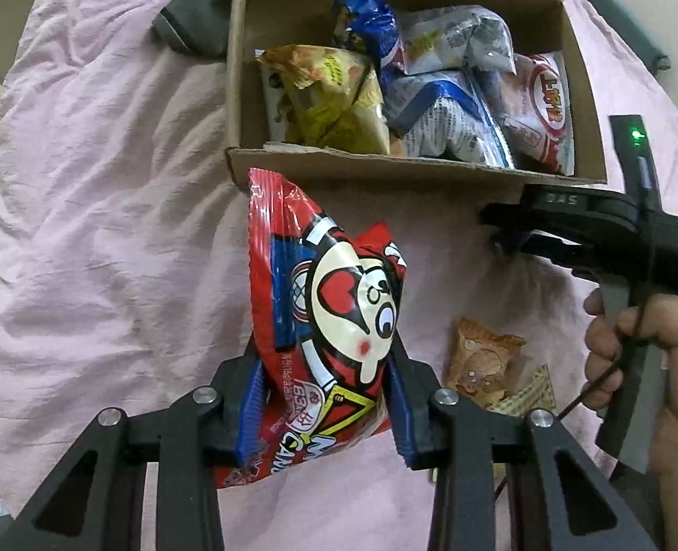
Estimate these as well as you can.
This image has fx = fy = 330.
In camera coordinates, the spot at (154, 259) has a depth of 17.0 centimeters.
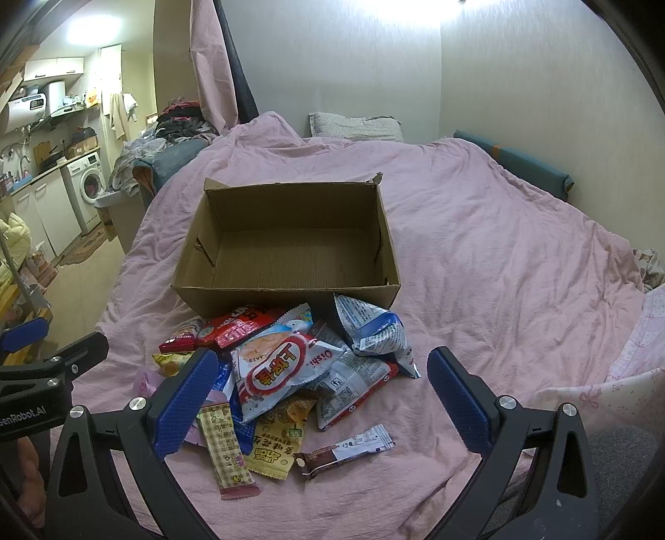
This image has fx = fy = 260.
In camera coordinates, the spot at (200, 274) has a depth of 36.4 centimeters.
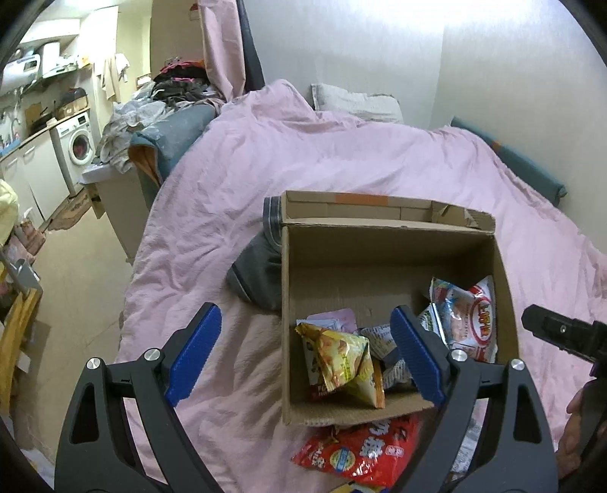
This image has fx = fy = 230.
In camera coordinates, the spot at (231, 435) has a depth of 17.7 centimeters.
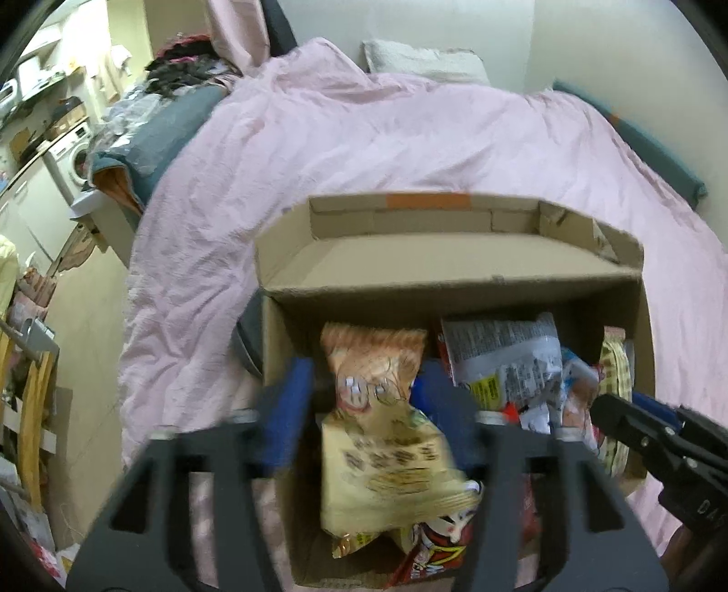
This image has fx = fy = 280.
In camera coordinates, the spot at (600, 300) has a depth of 19.5 centimeters.
